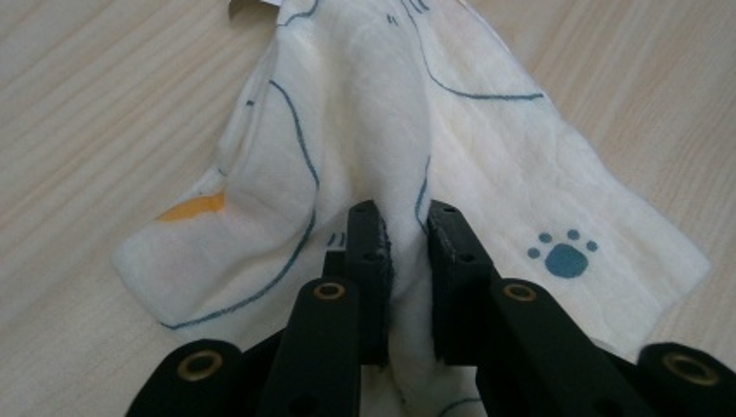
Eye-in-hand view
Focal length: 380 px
Prompt: Give the pixel coordinates of the cloth.
Response: (382, 131)

